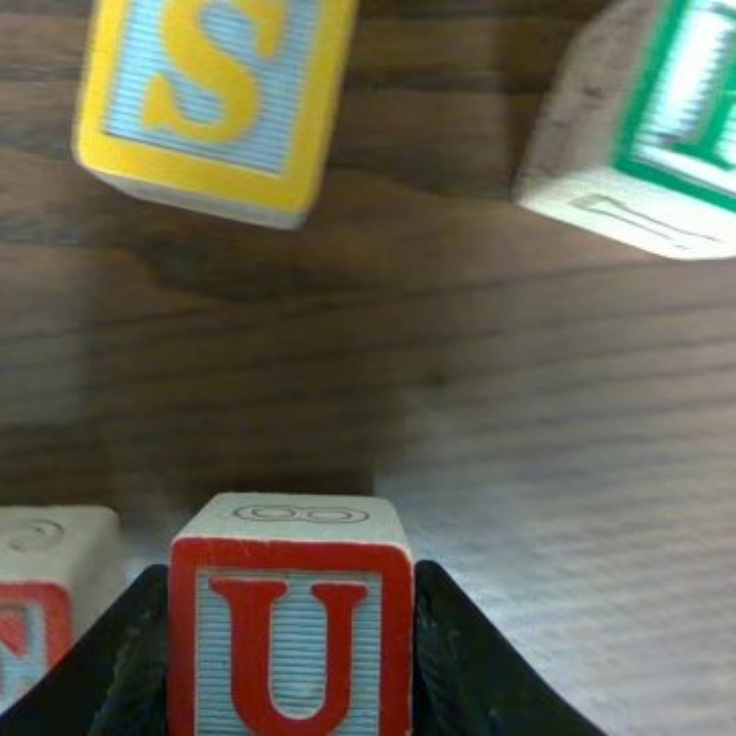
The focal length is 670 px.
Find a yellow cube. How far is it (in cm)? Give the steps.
Position in the image: (213, 74)
Opposite edges: (84, 75), (332, 116)
Span in pixels = sqrt((332 - 84)^2 + (116 - 75)^2) = 251 px
Real span ≈ 3.1 cm
Distance from the camera = focal length * real span / span in pixels = 670 * 3.1 / 251 = 8.3 cm
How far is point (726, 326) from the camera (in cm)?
11.5
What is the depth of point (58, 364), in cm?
11.4
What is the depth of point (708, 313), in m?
0.114
